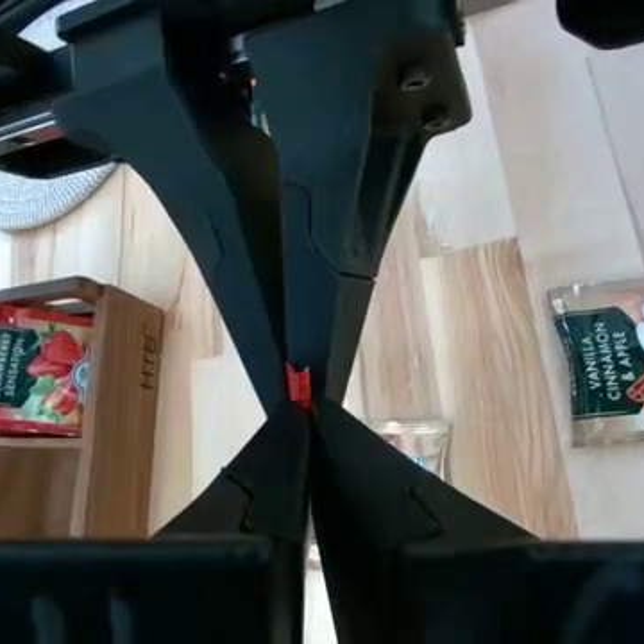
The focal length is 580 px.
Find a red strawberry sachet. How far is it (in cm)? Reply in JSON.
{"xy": [25, 367], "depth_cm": 30.3}
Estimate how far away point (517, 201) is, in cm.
26.5
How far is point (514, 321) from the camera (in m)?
0.251
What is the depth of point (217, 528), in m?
0.061
